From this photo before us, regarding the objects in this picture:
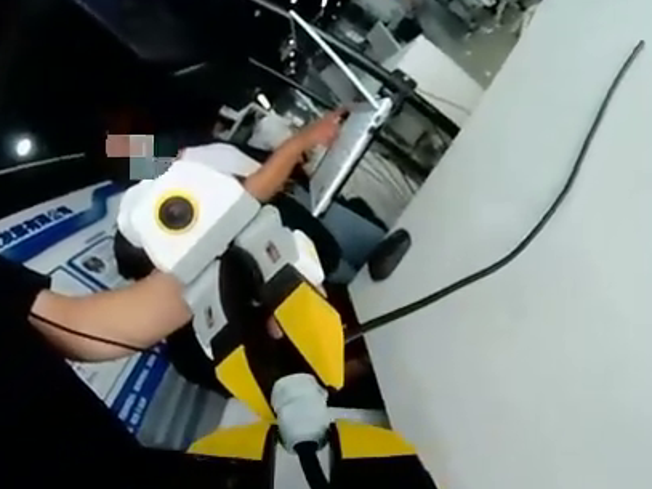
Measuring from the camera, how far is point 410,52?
1.693m

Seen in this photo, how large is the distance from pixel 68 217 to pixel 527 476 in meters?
2.442

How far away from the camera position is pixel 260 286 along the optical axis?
0.185 m

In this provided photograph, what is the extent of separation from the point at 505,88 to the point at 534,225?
34.8cm

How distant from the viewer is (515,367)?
24.7 cm

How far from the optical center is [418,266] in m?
0.487

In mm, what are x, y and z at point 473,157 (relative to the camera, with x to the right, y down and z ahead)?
(245, -143, 511)

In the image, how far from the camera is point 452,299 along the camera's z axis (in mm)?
381

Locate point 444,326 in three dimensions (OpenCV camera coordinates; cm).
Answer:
(13.7, 9.2, 36.5)

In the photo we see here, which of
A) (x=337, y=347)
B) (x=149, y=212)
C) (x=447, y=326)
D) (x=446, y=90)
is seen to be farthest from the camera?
(x=446, y=90)

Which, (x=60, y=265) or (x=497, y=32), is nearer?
(x=60, y=265)

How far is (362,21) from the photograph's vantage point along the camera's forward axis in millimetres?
4001

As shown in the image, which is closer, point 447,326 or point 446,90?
point 447,326

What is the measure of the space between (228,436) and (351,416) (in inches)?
14.63

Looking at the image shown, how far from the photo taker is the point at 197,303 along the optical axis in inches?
7.89

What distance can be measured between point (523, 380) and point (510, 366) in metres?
0.023

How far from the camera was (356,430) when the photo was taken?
0.096 metres

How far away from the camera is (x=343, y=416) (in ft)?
1.348

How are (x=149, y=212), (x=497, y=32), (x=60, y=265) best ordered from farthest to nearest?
(x=497, y=32)
(x=60, y=265)
(x=149, y=212)

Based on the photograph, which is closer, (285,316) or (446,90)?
(285,316)

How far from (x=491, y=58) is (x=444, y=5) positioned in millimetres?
1223

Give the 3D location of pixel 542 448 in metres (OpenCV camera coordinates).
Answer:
(0.163, 0.143, 0.176)

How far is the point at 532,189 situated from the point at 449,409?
0.262 m
